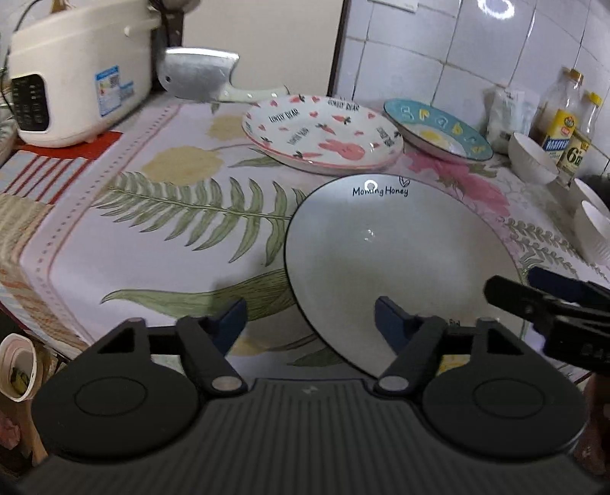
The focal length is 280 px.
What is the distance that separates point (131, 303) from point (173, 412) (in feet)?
0.565

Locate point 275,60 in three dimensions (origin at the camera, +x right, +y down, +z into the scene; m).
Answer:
(-0.054, -0.285, 0.400)

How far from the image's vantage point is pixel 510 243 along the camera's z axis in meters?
0.303

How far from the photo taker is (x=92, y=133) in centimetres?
30.3

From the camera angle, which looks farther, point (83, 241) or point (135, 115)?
point (135, 115)

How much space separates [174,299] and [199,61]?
403mm

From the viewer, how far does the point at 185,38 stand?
1.202ft

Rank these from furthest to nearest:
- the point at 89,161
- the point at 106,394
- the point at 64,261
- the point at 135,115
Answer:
the point at 135,115, the point at 89,161, the point at 64,261, the point at 106,394

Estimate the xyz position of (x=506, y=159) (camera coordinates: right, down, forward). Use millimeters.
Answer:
(405, -155, 465)

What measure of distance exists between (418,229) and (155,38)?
1.669 feet

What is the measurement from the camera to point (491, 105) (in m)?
0.451

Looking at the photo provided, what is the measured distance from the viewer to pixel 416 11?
13.64 inches

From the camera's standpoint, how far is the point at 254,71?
413 millimetres

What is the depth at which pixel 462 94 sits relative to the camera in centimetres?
45.1

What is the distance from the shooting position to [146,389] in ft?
0.171

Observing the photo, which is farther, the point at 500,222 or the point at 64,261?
the point at 500,222

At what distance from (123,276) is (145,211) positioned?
0.082 metres

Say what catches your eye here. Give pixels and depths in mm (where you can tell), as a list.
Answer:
- paper cup [19,366]
- pink rabbit plate [324,133]: 391 mm
- cleaver [198,72]: 400 mm
- blue egg-pattern plate [439,130]: 474 mm
- white rice cooker [76,76]
